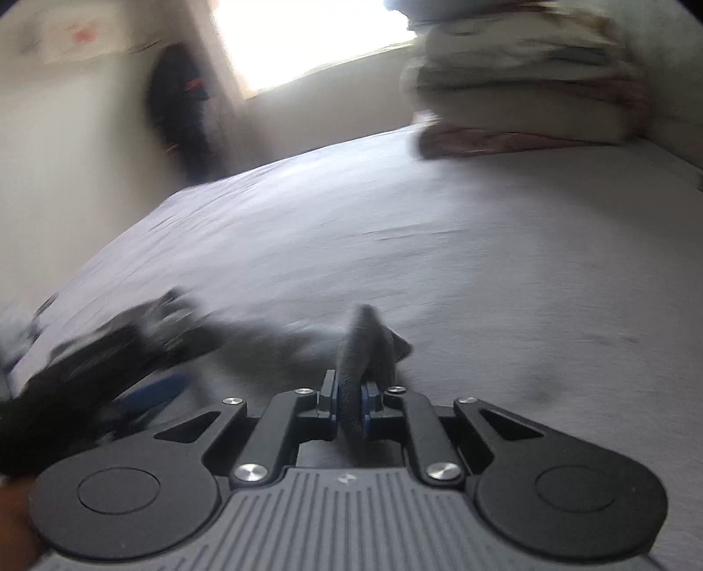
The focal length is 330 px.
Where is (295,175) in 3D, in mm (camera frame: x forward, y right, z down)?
(883, -151, -349)

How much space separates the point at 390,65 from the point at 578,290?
88.81 inches

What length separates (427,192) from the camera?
0.43m

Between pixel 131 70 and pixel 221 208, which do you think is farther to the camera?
pixel 131 70

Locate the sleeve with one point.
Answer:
(360,347)

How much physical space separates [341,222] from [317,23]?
93.10 inches

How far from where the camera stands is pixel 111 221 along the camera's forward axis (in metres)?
1.73

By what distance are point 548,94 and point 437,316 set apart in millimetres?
535

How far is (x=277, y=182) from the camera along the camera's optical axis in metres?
0.90

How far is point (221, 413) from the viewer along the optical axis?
77 mm

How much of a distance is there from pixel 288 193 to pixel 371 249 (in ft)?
1.44

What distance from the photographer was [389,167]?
627mm

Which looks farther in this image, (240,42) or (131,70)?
(240,42)

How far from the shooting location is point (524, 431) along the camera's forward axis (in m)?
0.07

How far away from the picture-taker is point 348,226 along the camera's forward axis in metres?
0.41

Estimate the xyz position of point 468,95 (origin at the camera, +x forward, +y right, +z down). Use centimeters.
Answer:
(48.6, 22.0, -37.0)

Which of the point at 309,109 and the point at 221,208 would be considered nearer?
the point at 221,208

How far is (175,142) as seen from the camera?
2033 millimetres
